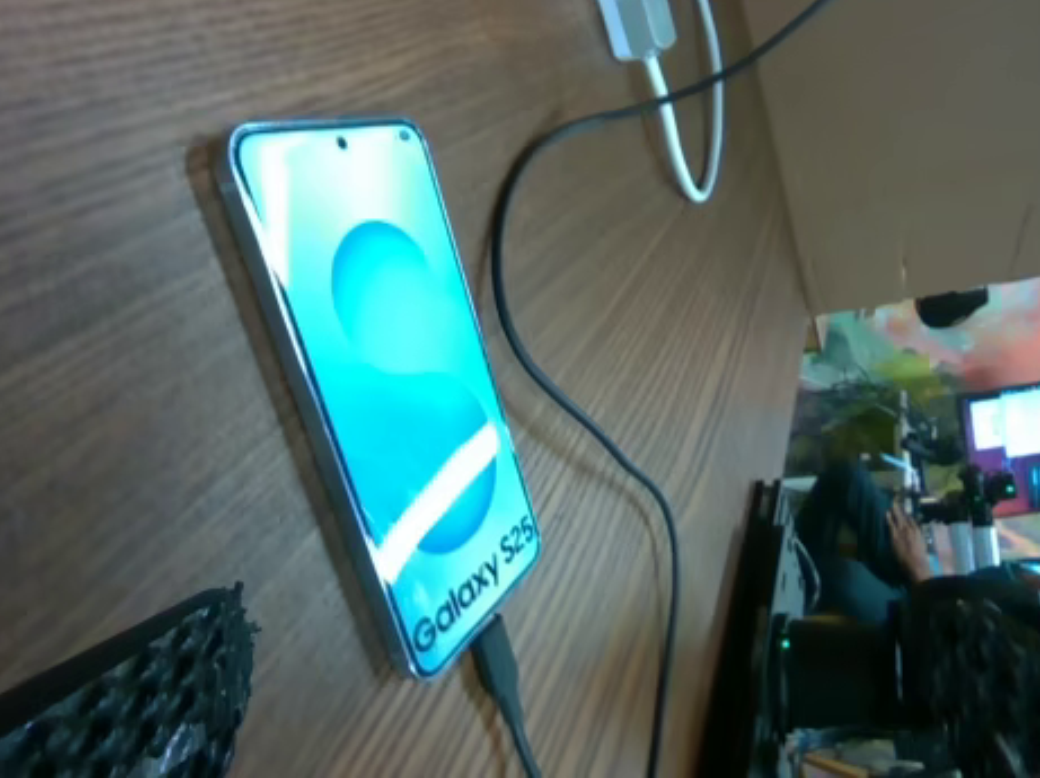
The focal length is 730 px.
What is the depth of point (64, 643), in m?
0.123
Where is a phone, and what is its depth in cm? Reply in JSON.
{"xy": [330, 183], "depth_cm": 18.1}
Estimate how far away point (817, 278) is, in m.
0.861
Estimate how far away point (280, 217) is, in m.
0.167
